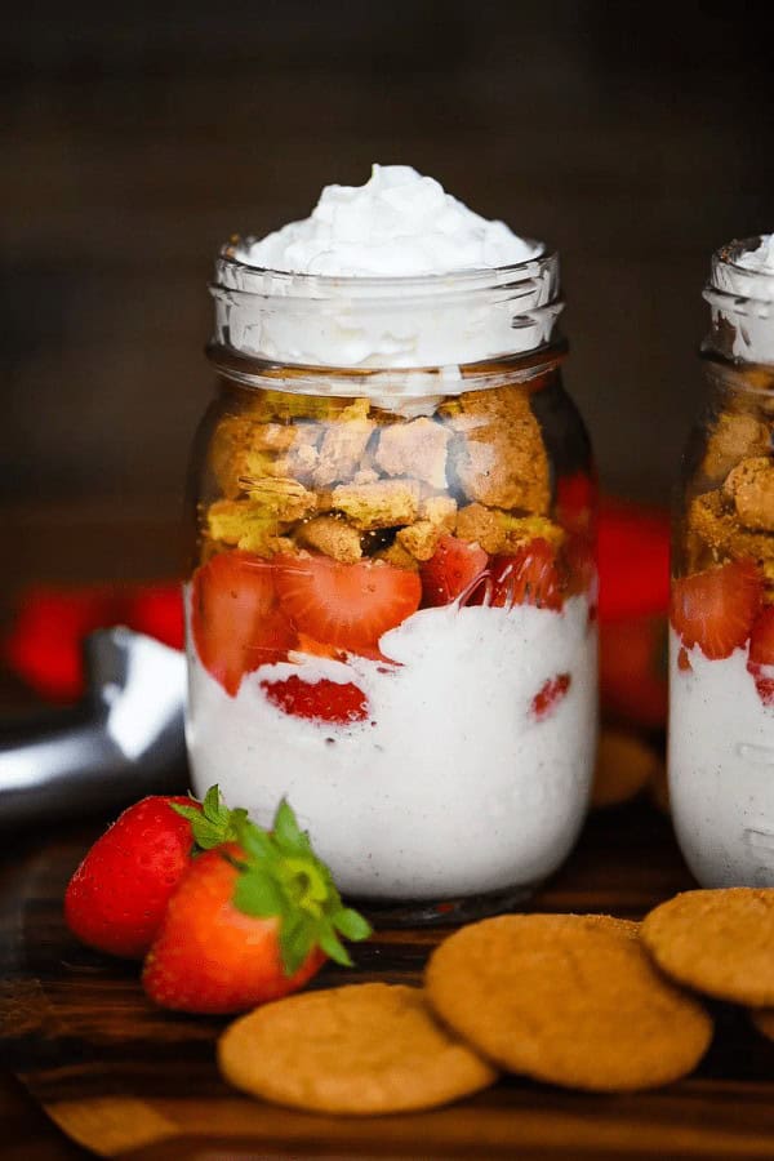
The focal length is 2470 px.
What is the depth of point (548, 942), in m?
0.458
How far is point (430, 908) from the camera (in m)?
0.506
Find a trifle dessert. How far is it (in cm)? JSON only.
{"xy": [397, 548], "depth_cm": 47.8}
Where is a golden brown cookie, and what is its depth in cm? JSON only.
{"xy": [568, 1002], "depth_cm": 43.8}
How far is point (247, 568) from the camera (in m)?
0.494
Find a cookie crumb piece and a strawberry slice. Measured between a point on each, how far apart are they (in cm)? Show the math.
Cookie crumb piece: at (378, 503), depth ≈ 47.5 cm
Strawberry slice: at (345, 599), depth ≈ 48.0 cm
Difference across the image ≈ 2.0 cm
Depth difference = 48.0 − 47.5 = 0.5 cm
Straight-line distance = √(difference across the image² + depth difference²) = √(2.0² + 0.5²) = 2.1 cm
